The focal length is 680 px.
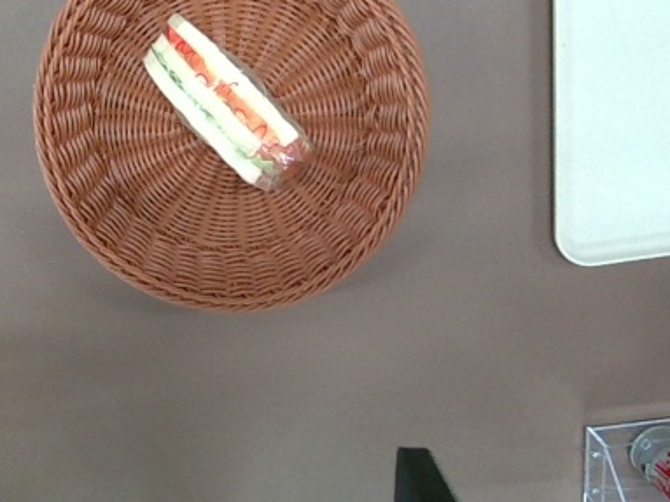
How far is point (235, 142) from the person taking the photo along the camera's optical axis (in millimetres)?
443

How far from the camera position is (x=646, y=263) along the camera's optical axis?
0.636 m

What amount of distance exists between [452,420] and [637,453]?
0.179m

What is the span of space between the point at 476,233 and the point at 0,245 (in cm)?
41.2

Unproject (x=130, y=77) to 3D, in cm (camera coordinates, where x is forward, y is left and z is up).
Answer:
(51.7, 16.1, 13.6)

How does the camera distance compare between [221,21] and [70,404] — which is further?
[70,404]

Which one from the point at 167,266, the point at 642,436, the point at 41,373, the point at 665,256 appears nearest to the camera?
the point at 167,266

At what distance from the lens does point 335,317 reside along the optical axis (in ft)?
2.016

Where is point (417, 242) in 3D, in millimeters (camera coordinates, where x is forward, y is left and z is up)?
(602, -69, 8)

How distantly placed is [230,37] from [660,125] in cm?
36.4

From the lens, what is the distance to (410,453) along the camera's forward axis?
0.144 m

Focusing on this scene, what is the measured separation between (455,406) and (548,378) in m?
0.089

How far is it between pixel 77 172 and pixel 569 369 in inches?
18.70

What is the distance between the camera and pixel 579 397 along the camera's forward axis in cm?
67.3

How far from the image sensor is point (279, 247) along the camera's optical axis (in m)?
0.572

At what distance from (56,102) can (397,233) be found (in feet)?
0.982

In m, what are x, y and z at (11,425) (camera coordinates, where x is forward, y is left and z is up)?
(0.608, 0.304, -0.165)

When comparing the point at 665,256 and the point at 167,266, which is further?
the point at 665,256

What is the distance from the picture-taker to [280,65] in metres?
0.522

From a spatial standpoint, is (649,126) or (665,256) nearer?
(649,126)

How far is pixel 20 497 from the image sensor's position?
24.89 inches

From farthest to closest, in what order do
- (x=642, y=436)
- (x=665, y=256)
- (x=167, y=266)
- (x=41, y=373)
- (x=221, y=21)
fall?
(x=642, y=436)
(x=665, y=256)
(x=41, y=373)
(x=167, y=266)
(x=221, y=21)

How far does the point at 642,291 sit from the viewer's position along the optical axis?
64.5 cm
